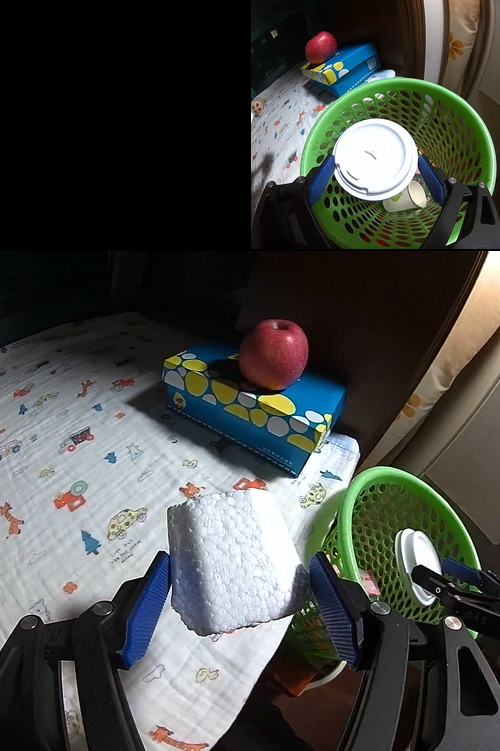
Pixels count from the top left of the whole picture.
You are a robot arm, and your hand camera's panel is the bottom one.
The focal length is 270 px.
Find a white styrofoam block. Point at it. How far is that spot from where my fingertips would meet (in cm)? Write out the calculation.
Where the fingertips would meet: pixel (238, 558), depth ≈ 13.1 cm
White styrofoam block: pixel (233, 563), depth ≈ 10.6 cm
Forward = object depth - fingertip depth = 10.6 - 13.1 = -2.5 cm
Right of the fingertips ≈ -0.2 cm
Down from the fingertips ≈ -0.5 cm
Distance = √(forward² + right² + down²) = √((-2.5)² + (-0.2)² + (-0.5)²) = 2.6 cm
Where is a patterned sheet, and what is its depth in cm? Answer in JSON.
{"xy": [21, 497], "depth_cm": 23.9}
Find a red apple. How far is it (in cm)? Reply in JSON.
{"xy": [273, 353], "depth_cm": 25.9}
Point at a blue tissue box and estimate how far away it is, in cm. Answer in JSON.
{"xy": [253, 410], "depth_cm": 29.6}
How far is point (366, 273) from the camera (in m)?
0.248
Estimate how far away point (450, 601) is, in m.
0.147
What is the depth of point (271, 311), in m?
0.358
